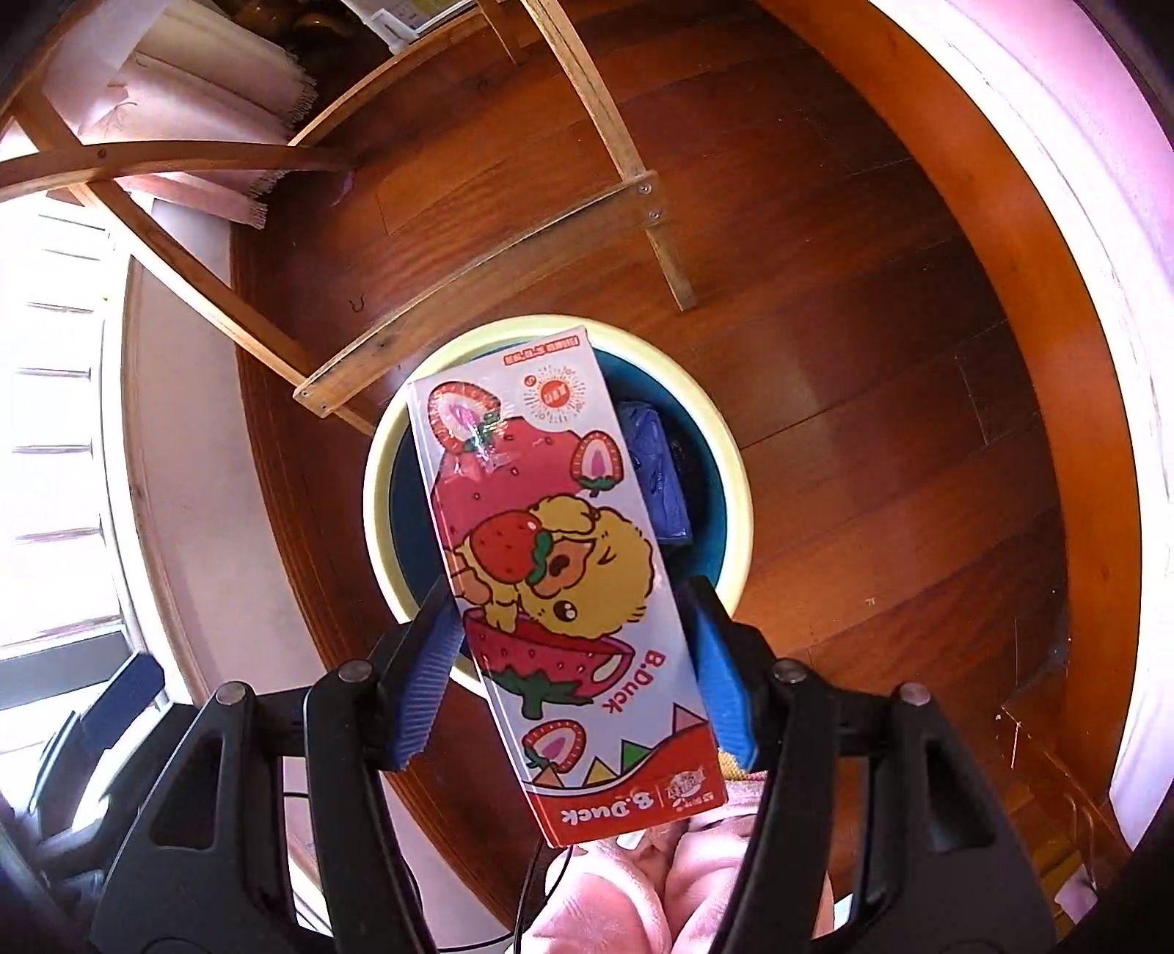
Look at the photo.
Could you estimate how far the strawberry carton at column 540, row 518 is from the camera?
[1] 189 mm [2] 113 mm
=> 2
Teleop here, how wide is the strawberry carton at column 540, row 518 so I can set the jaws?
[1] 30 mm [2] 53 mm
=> 2
